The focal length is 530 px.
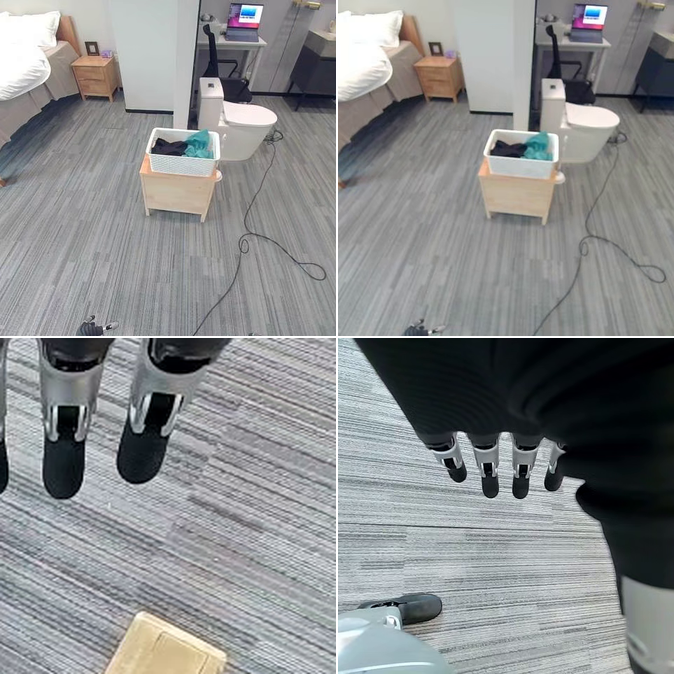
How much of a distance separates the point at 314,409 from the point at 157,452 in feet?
1.725

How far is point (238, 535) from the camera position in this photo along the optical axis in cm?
62.6

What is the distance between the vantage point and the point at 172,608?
589mm

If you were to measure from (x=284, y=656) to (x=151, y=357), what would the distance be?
1.628 ft

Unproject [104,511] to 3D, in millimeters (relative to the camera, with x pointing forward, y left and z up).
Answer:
(617, 70, -5)

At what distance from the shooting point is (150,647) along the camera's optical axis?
1.863 ft

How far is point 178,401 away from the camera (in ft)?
0.564

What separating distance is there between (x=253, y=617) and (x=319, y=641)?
68 mm

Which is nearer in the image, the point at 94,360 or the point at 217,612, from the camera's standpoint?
the point at 94,360

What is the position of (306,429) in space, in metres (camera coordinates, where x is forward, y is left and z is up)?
(0.680, -0.143, 0.078)

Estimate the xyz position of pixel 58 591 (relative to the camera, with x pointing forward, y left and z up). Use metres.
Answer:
(0.579, 0.115, -0.091)

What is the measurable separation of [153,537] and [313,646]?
0.197 meters

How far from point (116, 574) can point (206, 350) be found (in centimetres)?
47.4

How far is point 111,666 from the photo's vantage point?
556 millimetres

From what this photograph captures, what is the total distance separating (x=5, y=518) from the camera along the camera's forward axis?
596 millimetres

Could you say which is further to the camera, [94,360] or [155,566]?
[155,566]

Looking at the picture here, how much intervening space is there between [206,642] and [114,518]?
0.168 meters

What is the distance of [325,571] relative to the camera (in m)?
0.624

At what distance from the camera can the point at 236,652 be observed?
1.909ft

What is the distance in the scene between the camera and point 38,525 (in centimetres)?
60.2
